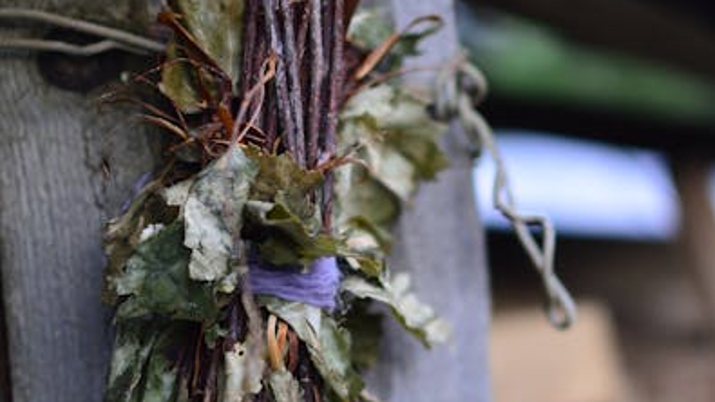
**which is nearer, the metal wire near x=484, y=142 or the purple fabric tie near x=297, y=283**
The purple fabric tie.

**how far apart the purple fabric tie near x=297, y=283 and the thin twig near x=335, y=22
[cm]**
Roughly 9.4 cm.

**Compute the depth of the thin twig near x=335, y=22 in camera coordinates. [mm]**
Roughly 751 mm.

